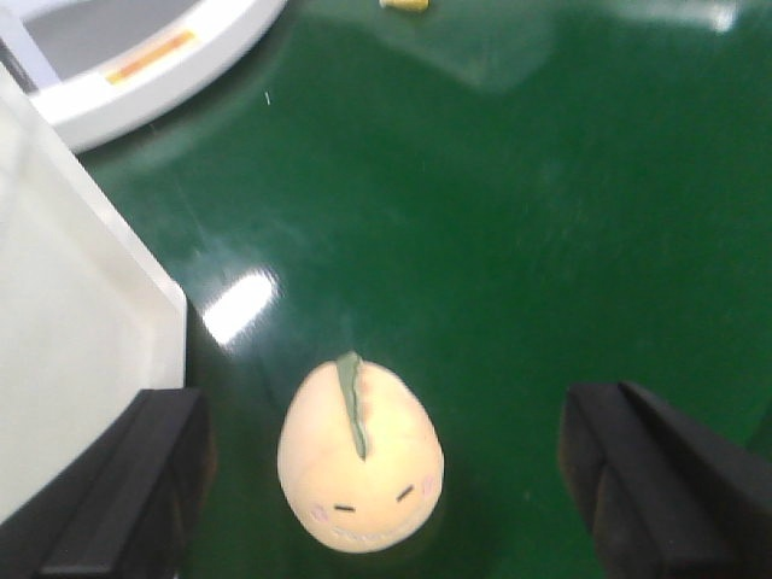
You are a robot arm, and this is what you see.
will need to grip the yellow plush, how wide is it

73 mm.

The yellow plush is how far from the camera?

256 mm.

